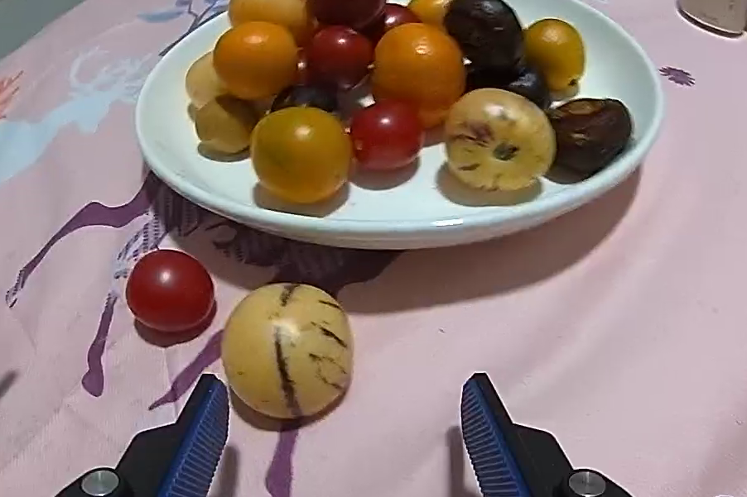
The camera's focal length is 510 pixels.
If the photo were rotated 180 degrees, would the red tomato located at (171, 290) be to the left or right of the pale yellow striped fruit located at (288, 351)? -> right
Which direction, right or left, must x grow across the image so that the pale yellow striped fruit located at (288, 351) gets a larger x than the red tomato located at (171, 290)? -> right
